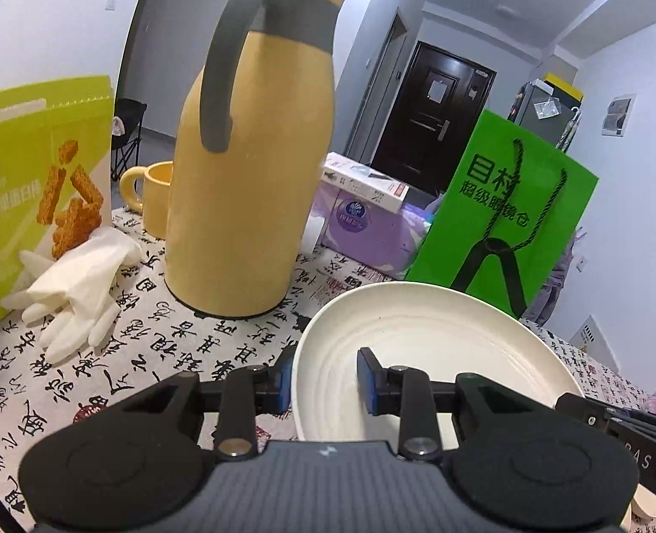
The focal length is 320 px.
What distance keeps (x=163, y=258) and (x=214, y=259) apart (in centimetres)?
12.3

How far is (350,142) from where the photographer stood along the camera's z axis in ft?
11.524

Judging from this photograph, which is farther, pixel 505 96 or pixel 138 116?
pixel 505 96

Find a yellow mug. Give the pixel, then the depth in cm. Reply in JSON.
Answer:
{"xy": [154, 197], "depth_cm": 34.7}

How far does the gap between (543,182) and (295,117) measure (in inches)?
11.93

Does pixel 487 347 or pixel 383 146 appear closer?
pixel 487 347

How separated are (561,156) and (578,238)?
1.870 meters

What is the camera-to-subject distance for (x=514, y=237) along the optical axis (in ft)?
1.160

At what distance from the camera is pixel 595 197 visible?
59.31 inches

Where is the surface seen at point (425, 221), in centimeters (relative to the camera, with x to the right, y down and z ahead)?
(13.7, -6.4, 43.1)

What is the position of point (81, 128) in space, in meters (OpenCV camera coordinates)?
(-0.246, -0.140, 0.224)

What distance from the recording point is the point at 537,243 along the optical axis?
13.55 inches

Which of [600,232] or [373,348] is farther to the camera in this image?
[600,232]

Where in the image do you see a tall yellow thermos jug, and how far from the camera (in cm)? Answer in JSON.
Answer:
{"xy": [250, 176], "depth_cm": 23.0}

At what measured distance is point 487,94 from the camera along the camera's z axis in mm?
3696

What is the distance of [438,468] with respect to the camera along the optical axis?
0.175 ft

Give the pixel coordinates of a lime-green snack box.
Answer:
(46,172)

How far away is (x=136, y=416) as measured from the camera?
2.43 inches

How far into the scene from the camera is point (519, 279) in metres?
0.369

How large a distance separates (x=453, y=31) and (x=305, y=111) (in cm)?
496.5
